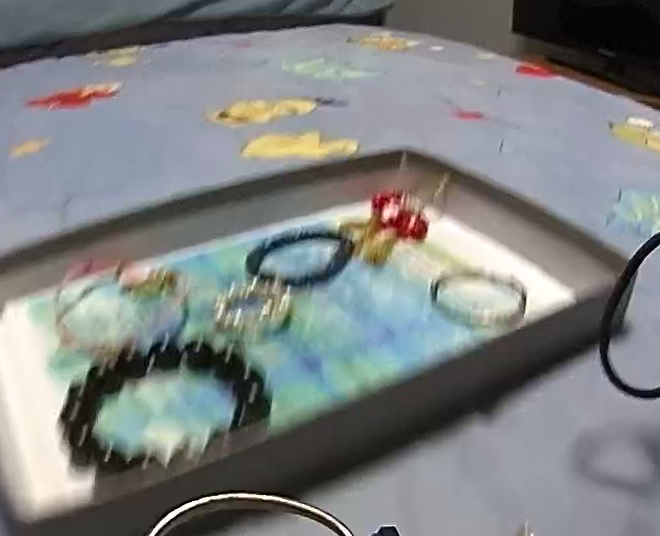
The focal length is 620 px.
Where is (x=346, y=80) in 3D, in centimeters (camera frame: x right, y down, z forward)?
(2.6, -24.7, 78.5)

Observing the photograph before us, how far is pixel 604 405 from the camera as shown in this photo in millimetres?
239

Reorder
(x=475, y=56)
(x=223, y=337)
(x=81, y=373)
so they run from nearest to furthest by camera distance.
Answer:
(x=81, y=373), (x=223, y=337), (x=475, y=56)

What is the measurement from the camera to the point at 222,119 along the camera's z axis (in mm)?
609

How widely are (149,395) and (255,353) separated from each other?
5.2cm

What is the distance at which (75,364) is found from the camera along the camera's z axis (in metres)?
0.258

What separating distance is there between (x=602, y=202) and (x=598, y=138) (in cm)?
21.2

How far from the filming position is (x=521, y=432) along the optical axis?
226 mm

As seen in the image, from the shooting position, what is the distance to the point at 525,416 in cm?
23.3

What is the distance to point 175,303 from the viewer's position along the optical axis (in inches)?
11.95

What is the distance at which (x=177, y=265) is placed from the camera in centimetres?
33.7

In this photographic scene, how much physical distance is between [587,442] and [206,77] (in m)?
0.713

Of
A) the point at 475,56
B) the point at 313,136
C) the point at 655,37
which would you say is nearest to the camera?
the point at 313,136

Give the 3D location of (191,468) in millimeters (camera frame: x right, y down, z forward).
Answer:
(-40, 58, 169)

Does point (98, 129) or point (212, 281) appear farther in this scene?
point (98, 129)

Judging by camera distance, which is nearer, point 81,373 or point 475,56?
point 81,373

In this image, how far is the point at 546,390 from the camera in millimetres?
247

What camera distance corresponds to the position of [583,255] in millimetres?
315

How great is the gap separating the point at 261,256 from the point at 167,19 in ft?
3.143

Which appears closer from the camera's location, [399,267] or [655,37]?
[399,267]

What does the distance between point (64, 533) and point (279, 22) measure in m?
1.237

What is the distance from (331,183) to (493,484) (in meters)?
0.237

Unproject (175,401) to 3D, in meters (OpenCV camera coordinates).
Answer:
(-0.062, 0.053, 0.237)
